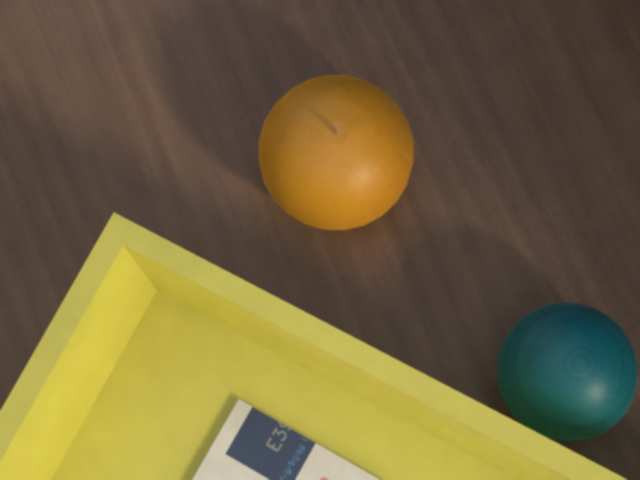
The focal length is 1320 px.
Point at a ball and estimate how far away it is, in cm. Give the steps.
Position in the image: (567, 371)
Endpoints: (567, 302), (567, 440)
Apparent size = 440 - 302 = 138 px
Real size ≈ 6.5 cm
Distance from the camera = focal length × real size / apparent size = 1320 × 6.5 / 138 = 62.2 cm
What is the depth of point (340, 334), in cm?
55.3
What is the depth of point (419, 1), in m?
0.710
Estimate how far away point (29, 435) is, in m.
0.568
